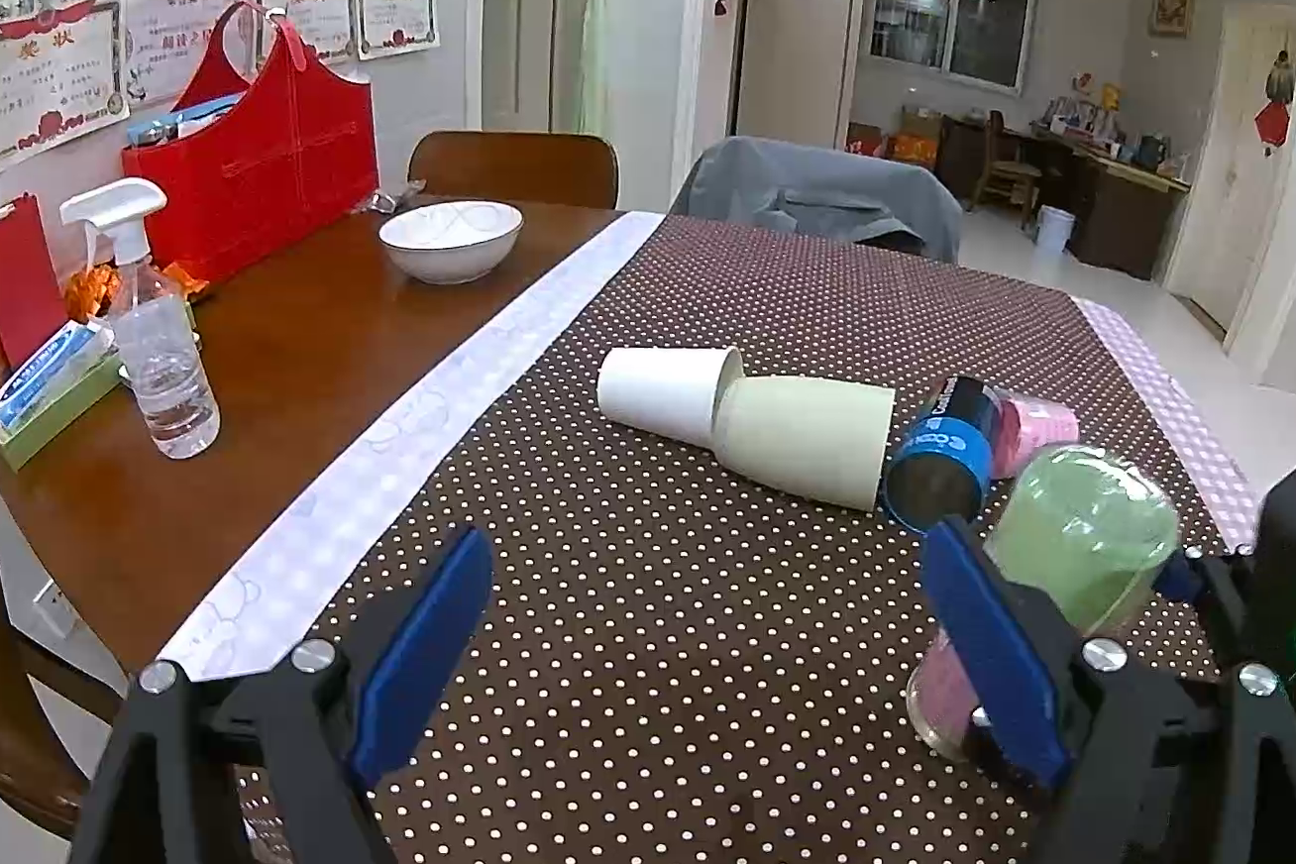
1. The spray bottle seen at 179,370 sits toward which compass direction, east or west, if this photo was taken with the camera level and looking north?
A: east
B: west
B
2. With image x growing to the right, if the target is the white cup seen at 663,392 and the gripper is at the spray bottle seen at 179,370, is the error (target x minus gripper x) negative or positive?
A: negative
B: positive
B
